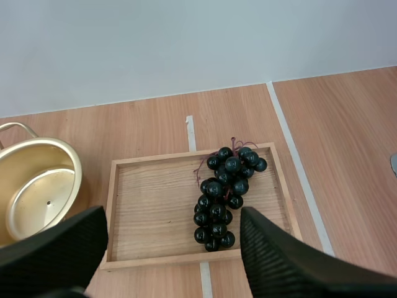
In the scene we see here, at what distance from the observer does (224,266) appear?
0.316 m

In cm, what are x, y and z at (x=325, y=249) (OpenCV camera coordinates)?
(16.5, 13.0, 31.6)

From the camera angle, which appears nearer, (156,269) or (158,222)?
(156,269)

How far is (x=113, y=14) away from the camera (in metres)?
0.338

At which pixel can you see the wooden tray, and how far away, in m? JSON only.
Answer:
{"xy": [155, 205], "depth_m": 0.359}

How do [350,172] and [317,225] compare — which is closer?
[317,225]

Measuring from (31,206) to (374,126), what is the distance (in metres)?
0.577

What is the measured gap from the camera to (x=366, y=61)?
45.6cm

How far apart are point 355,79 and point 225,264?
419 mm

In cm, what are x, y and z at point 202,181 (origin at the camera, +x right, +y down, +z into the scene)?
(0.3, 4.3, 33.6)

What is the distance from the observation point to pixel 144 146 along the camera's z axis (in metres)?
0.424

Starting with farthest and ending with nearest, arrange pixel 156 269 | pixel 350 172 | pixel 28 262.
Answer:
pixel 350 172 > pixel 156 269 > pixel 28 262

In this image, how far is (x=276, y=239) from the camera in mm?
79

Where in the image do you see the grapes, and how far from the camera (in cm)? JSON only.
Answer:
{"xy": [224, 198], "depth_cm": 31.9}

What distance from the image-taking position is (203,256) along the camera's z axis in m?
0.303

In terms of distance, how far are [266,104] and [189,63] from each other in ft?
0.529

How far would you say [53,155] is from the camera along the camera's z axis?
38.6cm

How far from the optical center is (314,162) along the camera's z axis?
38.1 centimetres

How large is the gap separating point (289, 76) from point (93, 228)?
463 mm
